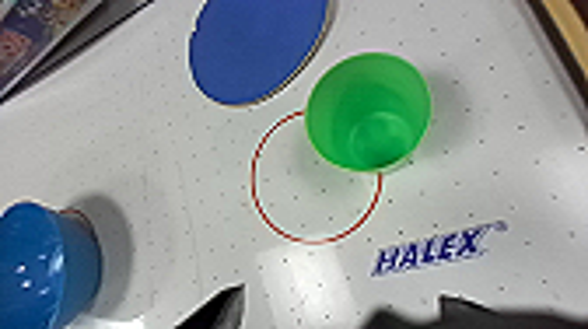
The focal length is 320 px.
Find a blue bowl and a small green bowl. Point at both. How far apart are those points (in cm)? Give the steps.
Blue bowl: pixel (43, 264), depth: about 35.8 cm
Small green bowl: pixel (369, 113), depth: about 23.9 cm
Offset across the image: about 37.2 cm
Depth offset = 35.8 - 23.9 = 11.9 cm
Distance = sqrt(offset across the image^2 + depth offset^2) = sqrt(37.2^2 + 11.9^2) = 39.1 cm
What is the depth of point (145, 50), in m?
0.365
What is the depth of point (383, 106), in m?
0.235
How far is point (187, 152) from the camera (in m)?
0.318
